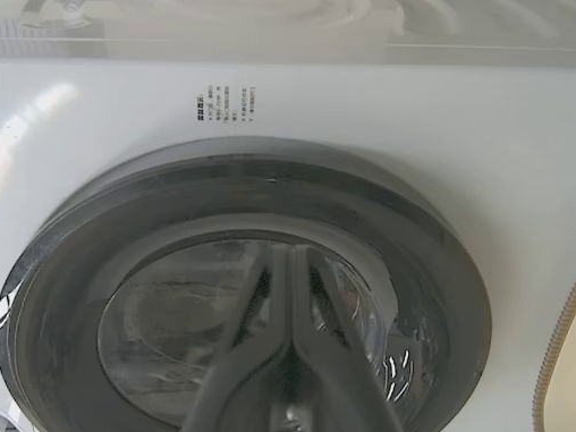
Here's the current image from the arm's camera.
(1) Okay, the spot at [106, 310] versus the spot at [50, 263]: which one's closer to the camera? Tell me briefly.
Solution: The spot at [50, 263] is nearer the lens.
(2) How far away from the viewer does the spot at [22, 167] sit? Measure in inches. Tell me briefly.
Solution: Roughly 17 in.
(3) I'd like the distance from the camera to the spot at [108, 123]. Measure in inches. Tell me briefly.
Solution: Maybe 16 in.
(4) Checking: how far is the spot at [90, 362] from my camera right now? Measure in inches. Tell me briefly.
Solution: Approximately 21 in.
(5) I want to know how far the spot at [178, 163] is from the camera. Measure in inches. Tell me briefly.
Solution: The camera is 16 in from the spot at [178, 163].
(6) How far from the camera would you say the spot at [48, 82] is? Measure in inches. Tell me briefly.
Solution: Estimated at 16 in.
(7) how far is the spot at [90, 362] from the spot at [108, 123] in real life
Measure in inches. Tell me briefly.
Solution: ~10 in
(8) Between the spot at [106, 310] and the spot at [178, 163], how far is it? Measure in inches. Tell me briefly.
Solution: 7 in
